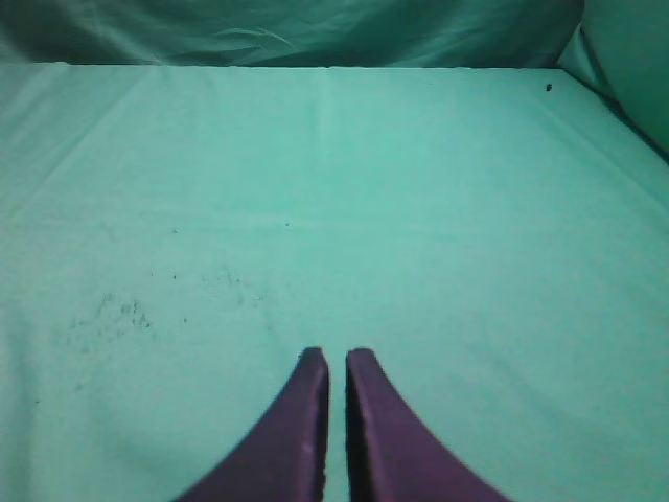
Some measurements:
i need the depth for the surface at (369, 437)
(in inches)
=> Depth: 3.1 in.
Can you tell how far the surface at (398, 455) is from the camera, in inches?
=> Estimated at 2.9 in.
I'd like the distance from the camera to the surface at (93, 42). (in inches)
=> Somewhere near 28.1 in.
Can you estimate how far the surface at (369, 437) is from the surface at (498, 91), in inches?
=> My estimate is 22.8 in.
Can you tell how far the surface at (189, 176) is from the camera, in inches?
=> The depth is 18.2 in.
